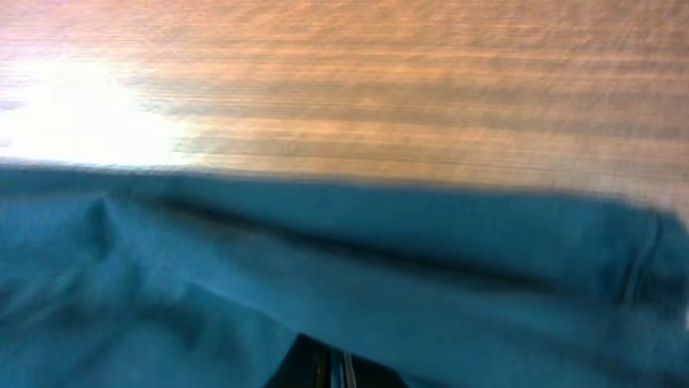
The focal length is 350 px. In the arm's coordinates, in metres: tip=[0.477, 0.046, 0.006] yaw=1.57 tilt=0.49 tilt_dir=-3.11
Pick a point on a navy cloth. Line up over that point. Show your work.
Navy cloth: pixel (185, 276)
Going straight down, the gripper lands at: (341, 305)
Error right in the image: about -0.052 m
Error up in the image: about 0.008 m
Image right, in the arm's axes = (cos(yaw), sin(yaw)) = (cos(1.57), sin(1.57)) = (0.001, 1.000)
Image up, in the arm's axes = (-sin(yaw), cos(yaw)) = (-1.000, 0.001)
Move = error right * image right + error up * image up = -0.052 * (0.001, 1.000) + 0.008 * (-1.000, 0.001) = (-0.008, -0.052) m
New position = tip + move = (0.477, 0.046) + (-0.008, -0.052) = (0.469, -0.006) m
Length of the move = sqrt((-0.008)^2 + (-0.052)^2) = 0.053 m
Lined up already (within 0.02 m)? 0.053 >= 0.02, so no
